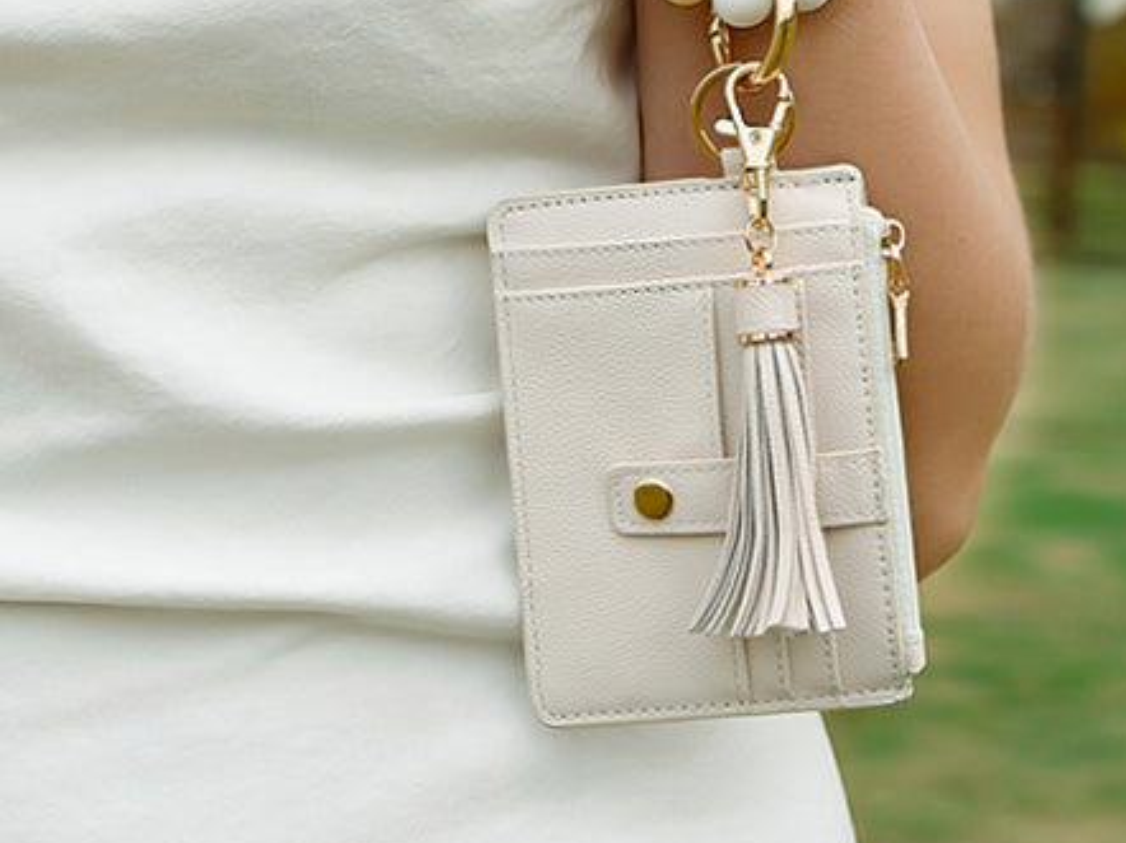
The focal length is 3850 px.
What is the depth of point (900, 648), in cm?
92.4
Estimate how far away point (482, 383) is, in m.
0.934
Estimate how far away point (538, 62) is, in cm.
92.5
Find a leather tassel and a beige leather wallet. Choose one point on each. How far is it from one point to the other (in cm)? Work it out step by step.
Leather tassel: pixel (773, 490), depth ~ 90.5 cm
Beige leather wallet: pixel (673, 446), depth ~ 92.8 cm
Offset in the image plane ~ 2.5 cm
Depth offset = 92.8 - 90.5 = 2.3 cm
Straight-line distance = sqrt(offset in the image plane**2 + depth offset**2) = sqrt(2.5**2 + 2.3**2) = 3.4 cm
